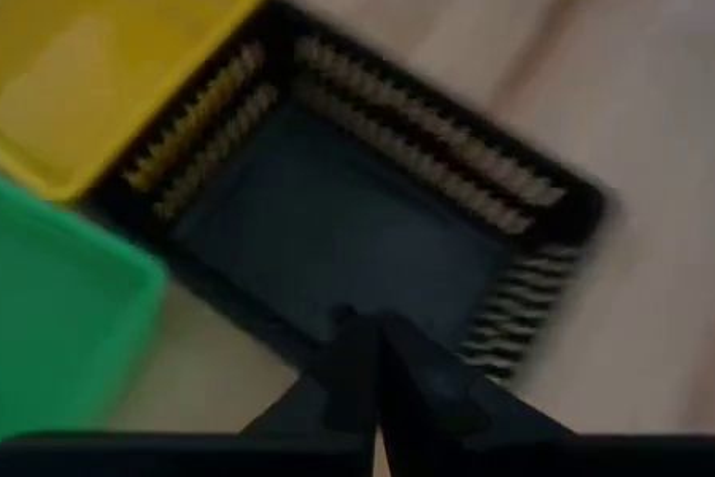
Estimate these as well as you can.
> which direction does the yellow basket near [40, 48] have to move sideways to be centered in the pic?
right
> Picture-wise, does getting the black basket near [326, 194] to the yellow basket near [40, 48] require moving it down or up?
up
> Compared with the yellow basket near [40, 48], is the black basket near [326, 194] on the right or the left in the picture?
right
